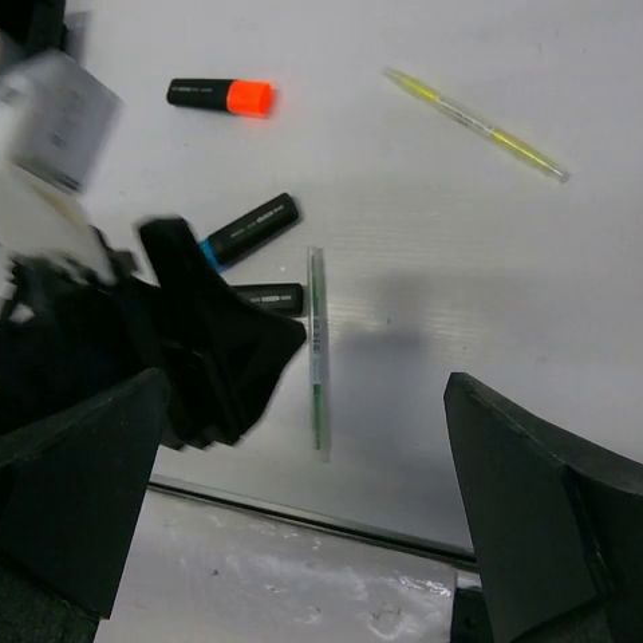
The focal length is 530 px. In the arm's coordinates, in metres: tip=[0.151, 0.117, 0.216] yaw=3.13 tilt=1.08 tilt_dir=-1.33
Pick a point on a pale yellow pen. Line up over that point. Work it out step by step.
Pale yellow pen: pixel (478, 123)
Going straight down, the gripper lands at: (454, 394)
Gap right in the image: about 0.022 m
Gap up in the image: about 0.178 m
Image right, in the arm's axes = (cos(yaw), sin(yaw)) = (cos(3.13), sin(3.13)) = (-1.000, 0.012)
Image up, in the arm's axes = (-sin(yaw), cos(yaw)) = (-0.012, -1.000)
Move = gap right * image right + gap up * image up = 0.022 * (-1.000, 0.012) + 0.178 * (-0.012, -1.000) = (-0.024, -0.178) m
Target = tip + move = (0.151, 0.117) + (-0.024, -0.178) = (0.127, -0.061) m
Length of the move = sqrt((-0.024)^2 + (-0.178)^2) = 0.180 m
Lined up already (within 0.02 m)? 0.180 >= 0.02, so no
